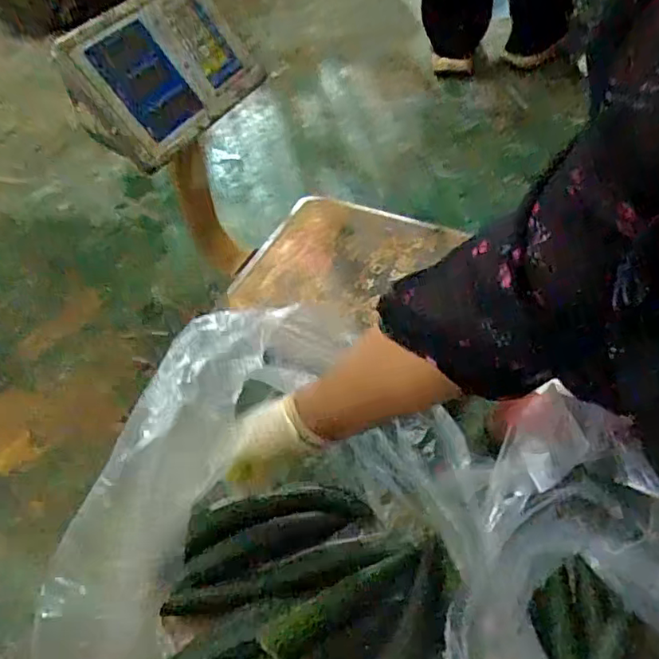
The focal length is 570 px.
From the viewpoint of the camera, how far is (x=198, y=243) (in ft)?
3.046

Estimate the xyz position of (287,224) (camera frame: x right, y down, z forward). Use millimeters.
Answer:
(-64, -159, 873)

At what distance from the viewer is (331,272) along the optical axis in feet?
2.670

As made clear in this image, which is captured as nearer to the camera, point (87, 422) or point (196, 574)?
point (196, 574)

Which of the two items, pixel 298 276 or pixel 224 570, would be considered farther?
pixel 298 276

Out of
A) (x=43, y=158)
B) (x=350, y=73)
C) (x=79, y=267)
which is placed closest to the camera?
(x=79, y=267)

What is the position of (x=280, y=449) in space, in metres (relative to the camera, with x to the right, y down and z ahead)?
(-0.045, 0.111, 0.526)

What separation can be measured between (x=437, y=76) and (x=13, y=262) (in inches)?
37.60

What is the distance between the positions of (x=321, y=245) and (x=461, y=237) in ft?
0.666

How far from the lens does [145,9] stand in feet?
2.099

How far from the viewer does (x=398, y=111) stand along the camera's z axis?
131.9cm

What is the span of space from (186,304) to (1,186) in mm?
487

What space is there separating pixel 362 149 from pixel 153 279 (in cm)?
61.3

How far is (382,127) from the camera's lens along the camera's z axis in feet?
4.317

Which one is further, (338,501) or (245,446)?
(338,501)

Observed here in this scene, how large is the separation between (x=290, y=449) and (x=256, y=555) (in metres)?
0.176

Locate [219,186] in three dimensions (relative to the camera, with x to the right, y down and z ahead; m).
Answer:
(-0.215, -0.280, 1.126)

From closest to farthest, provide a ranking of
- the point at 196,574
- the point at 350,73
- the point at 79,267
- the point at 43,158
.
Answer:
the point at 196,574 < the point at 79,267 < the point at 43,158 < the point at 350,73

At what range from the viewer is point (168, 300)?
3.198 ft

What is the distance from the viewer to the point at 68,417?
34.27 inches

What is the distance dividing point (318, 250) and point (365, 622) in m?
0.509

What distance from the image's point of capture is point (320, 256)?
0.845 meters

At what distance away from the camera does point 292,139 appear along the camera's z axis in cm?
125.5
